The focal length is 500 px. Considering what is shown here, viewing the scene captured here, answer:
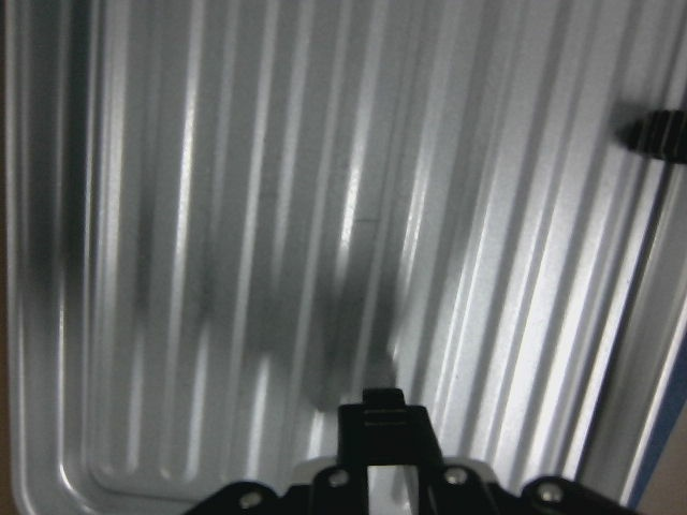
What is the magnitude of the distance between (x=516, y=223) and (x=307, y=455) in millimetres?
104

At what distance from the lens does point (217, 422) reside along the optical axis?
16.8cm

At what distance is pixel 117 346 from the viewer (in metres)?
0.16

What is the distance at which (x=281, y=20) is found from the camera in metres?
0.14

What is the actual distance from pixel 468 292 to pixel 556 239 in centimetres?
3.2

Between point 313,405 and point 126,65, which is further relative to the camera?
point 313,405

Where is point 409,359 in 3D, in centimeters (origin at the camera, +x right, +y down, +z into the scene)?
(2.1, 3.4, 16.4)

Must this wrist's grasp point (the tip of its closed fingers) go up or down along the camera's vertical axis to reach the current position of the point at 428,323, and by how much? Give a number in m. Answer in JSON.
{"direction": "up", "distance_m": 0.036}

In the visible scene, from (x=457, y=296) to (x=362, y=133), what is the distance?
0.195ft

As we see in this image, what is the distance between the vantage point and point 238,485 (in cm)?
10.8

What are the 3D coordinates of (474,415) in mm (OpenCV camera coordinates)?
(44, 54, 170)

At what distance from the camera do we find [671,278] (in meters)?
0.16

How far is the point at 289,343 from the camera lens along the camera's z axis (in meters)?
0.16

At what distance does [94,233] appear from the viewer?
15.3 cm

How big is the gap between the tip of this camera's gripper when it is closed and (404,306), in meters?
0.04

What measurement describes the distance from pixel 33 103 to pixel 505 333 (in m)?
0.16

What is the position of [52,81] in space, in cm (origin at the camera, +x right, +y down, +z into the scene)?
(-8.4, -5.1, 14.3)

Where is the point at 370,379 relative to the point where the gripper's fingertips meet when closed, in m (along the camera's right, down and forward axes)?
(-0.003, -0.017, 0.006)

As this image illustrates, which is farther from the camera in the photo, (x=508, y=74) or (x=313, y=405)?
(x=313, y=405)

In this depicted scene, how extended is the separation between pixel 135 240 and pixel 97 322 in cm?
3.0

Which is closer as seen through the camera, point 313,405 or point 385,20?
point 385,20

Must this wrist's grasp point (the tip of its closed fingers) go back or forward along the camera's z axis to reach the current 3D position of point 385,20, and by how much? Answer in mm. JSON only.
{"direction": "back", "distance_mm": 19}

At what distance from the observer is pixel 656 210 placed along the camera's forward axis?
0.15 m

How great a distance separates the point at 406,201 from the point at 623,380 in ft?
0.32

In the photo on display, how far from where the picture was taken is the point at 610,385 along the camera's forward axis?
168 mm
